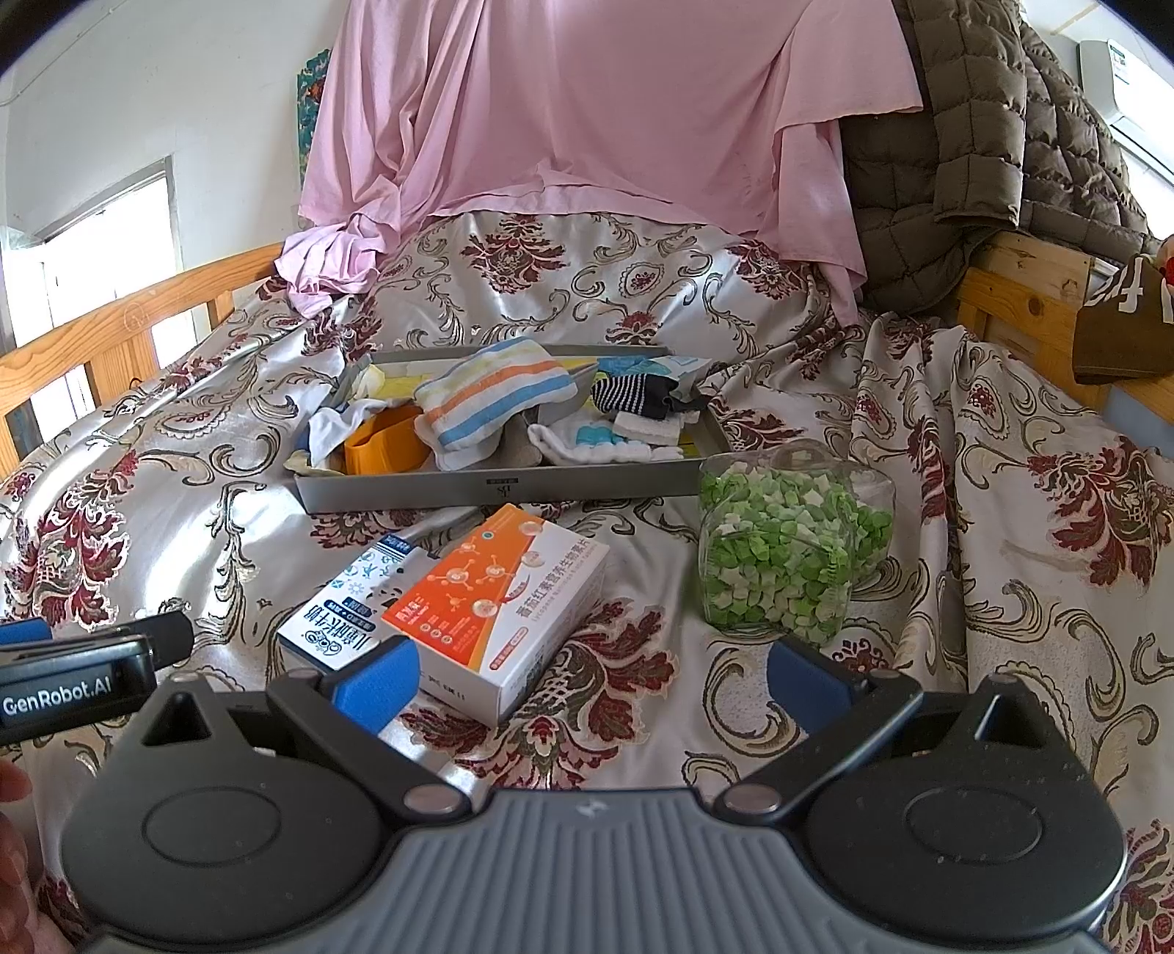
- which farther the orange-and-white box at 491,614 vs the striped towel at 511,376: the striped towel
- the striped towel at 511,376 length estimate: 116 millimeters
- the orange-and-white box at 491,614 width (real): 83 millimeters
